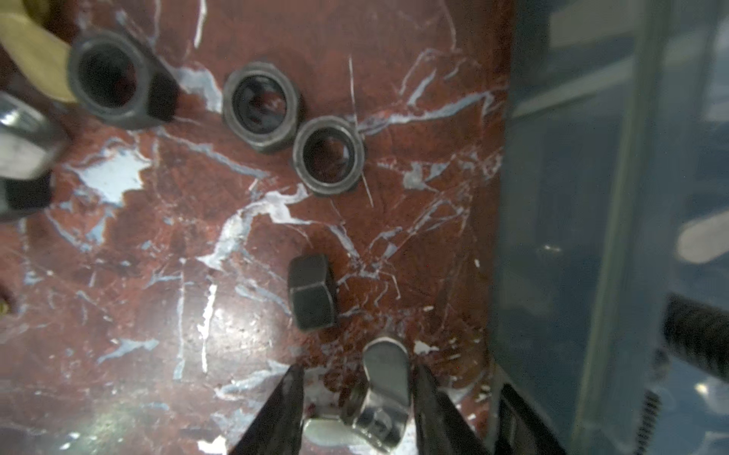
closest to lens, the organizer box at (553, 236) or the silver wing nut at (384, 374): organizer box
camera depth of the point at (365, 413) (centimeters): 8
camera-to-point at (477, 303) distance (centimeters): 10
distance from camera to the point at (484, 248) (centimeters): 9
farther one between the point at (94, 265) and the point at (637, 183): point at (94, 265)
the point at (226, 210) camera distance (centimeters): 9
